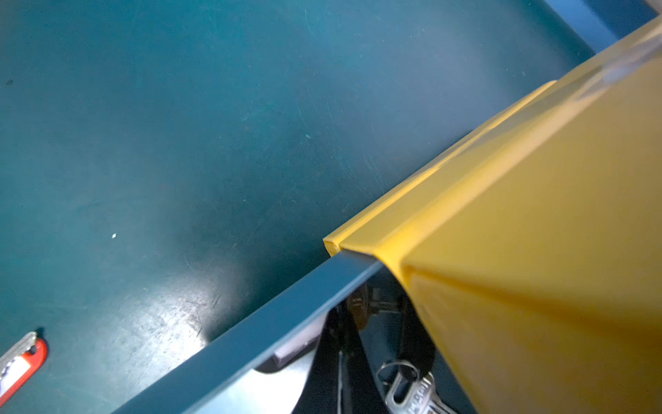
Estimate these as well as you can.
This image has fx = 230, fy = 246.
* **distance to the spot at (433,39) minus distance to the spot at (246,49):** 4 centimetres
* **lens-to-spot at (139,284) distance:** 13 centimetres
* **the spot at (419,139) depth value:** 19 centimetres
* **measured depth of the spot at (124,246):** 13 centimetres
